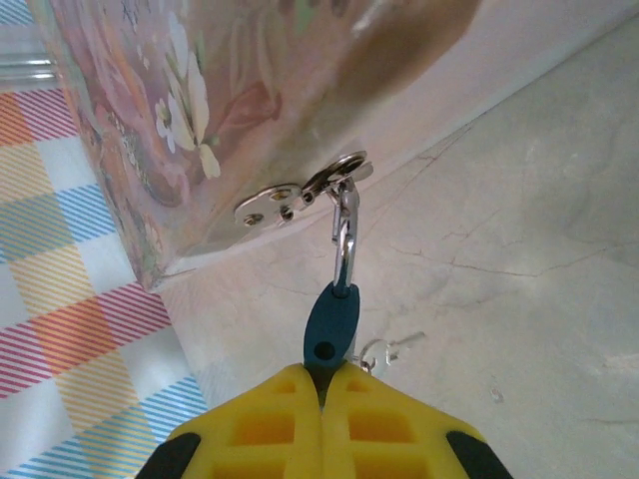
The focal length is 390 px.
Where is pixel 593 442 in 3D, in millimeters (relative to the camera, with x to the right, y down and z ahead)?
(90, 65, 126)

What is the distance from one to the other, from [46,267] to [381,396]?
2.127ft

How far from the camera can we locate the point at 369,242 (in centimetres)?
18.0

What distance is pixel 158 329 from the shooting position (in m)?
0.629

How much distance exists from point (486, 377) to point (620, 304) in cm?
5.9

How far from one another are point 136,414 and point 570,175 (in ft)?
2.124

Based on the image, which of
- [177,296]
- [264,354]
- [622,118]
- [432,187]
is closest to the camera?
[622,118]

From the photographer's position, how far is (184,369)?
0.633 meters

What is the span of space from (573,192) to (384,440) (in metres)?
0.085

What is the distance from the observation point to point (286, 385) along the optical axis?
0.265 feet

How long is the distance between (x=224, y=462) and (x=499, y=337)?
11.6cm

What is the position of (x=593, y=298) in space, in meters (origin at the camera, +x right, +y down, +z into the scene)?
(0.080, 0.017, 0.112)

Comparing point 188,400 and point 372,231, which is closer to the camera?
point 372,231

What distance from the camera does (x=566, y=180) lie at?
0.108 meters

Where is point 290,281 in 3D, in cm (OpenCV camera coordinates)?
(-1.6, 2.6, 25.2)

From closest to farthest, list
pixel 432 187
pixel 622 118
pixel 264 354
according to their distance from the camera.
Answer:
pixel 622 118 → pixel 432 187 → pixel 264 354

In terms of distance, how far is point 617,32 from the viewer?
9.0 cm

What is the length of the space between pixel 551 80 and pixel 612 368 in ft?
0.278

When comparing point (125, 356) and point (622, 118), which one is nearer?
point (622, 118)

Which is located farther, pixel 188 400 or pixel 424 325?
pixel 188 400

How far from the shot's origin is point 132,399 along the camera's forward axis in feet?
1.923

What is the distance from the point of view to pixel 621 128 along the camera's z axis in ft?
0.311

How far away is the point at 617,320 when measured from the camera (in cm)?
10.9
